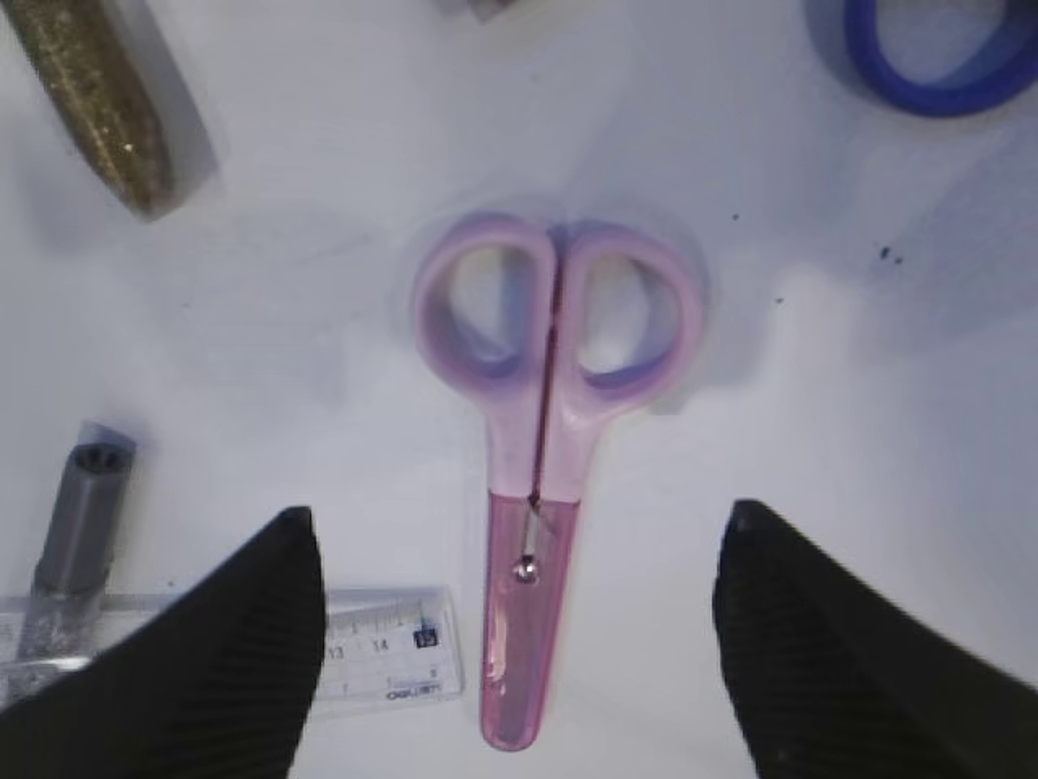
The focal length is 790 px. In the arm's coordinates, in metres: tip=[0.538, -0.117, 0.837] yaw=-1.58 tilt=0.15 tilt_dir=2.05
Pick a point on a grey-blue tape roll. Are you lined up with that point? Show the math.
Grey-blue tape roll: pixel (941, 55)
Going straight down, the gripper lands at: (535, 409)
Offset right in the picture ~ 0.061 m
Offset up in the picture ~ 0.063 m
Picture right, in the arm's axes = (cos(yaw), sin(yaw)) = (cos(-1.58), sin(-1.58)) = (-0.009, -1.000)
Picture up, in the arm's axes = (-sin(yaw), cos(yaw)) = (1.000, -0.009)
Move = offset right * picture right + offset up * picture up = 0.061 * (-0.009, -1.000) + 0.063 * (1.000, -0.009) = (0.062, -0.062) m
Target = tip + move = (0.538, -0.117) + (0.062, -0.062) = (0.600, -0.179) m
Length of the move = sqrt(0.062**2 + (-0.062)**2) = 0.088 m
Lined up (within 0.02 m)? 0.088 >= 0.02, so no
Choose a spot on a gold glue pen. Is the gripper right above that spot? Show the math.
Gold glue pen: pixel (98, 98)
Going straight down, the gripper lands at: (535, 409)
Offset right in the picture ~ -0.072 m
Offset up in the picture ~ 0.054 m
Picture right, in the arm's axes = (cos(yaw), sin(yaw)) = (cos(-1.58), sin(-1.58)) = (-0.009, -1.000)
Picture up, in the arm's axes = (-sin(yaw), cos(yaw)) = (1.000, -0.009)
Move = offset right * picture right + offset up * picture up = -0.072 * (-0.009, -1.000) + 0.054 * (1.000, -0.009) = (0.055, 0.072) m
Target = tip + move = (0.538, -0.117) + (0.055, 0.072) = (0.593, -0.045) m
Length of the move = sqrt(0.055**2 + 0.072**2) = 0.091 m
Lined up (within 0.02 m)? 0.091 >= 0.02, so no
